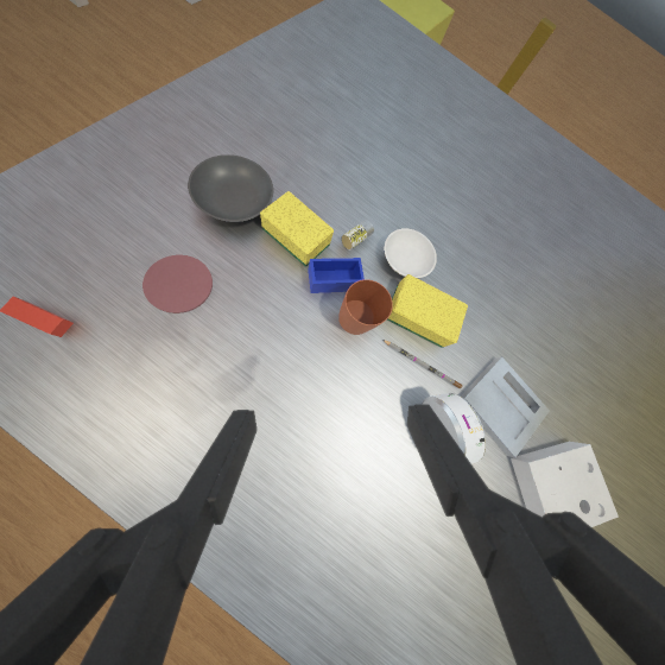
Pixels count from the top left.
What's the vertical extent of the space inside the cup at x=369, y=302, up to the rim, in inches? 2.3 in
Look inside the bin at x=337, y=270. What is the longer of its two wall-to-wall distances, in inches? 2.7 in
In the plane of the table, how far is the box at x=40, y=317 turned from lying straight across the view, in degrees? 24 deg
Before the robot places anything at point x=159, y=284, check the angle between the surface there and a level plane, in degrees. 0 deg
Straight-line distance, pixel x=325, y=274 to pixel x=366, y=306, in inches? 3.2 in
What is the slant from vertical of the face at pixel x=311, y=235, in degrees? 90 deg
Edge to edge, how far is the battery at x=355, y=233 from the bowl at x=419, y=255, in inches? 0.9 in
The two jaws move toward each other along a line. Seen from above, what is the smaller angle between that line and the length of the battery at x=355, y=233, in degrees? 40 deg
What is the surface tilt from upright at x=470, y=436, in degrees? 85 deg
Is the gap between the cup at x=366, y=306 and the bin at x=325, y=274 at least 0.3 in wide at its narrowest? yep
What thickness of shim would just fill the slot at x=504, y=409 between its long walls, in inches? 1.5 in
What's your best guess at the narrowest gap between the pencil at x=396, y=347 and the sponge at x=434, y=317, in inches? 1.2 in
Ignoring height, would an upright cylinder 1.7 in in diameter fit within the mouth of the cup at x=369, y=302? yep
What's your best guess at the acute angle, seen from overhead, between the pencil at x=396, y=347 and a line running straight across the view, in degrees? 29 deg
